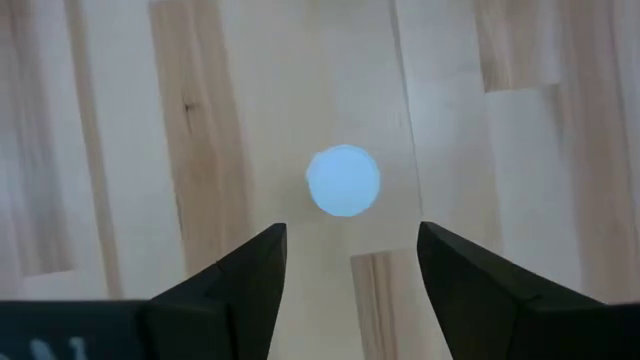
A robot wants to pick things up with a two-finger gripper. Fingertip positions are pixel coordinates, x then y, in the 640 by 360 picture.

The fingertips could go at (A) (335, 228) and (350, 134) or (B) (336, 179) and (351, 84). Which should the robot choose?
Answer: A

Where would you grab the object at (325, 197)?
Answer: [[331, 233], [342, 128]]

